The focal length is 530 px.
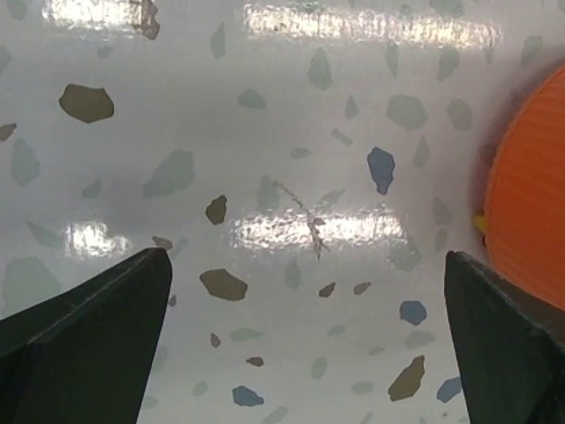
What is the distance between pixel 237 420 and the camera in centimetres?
25.0

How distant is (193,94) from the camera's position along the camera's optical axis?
209mm

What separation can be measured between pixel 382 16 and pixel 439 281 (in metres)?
0.13

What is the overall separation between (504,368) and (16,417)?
3.17 inches

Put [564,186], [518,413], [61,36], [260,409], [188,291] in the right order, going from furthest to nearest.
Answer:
[260,409] > [188,291] > [61,36] > [564,186] > [518,413]

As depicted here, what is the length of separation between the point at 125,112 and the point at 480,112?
0.15 meters

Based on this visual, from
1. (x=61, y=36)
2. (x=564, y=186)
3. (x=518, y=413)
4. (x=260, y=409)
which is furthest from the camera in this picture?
(x=260, y=409)

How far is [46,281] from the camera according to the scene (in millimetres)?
217

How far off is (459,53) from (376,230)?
0.287 ft

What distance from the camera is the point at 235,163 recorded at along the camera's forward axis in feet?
0.72

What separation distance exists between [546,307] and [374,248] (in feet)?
0.47

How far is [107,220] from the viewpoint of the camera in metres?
0.21

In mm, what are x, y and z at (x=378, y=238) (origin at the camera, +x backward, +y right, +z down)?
(-241, 44, 12)

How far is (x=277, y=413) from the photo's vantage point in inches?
9.99

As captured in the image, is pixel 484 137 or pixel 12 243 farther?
pixel 484 137

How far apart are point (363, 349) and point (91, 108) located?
16.0cm

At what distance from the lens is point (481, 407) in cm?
11.2

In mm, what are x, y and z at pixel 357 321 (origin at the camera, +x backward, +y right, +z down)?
(-250, 36, 51)

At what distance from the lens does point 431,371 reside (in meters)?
0.27

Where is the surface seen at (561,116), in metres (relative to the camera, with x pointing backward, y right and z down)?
(-0.186, 0.104, -0.035)

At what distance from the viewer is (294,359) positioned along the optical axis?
248 mm

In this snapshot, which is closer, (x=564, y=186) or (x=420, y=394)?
(x=564, y=186)

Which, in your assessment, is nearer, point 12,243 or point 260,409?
point 12,243
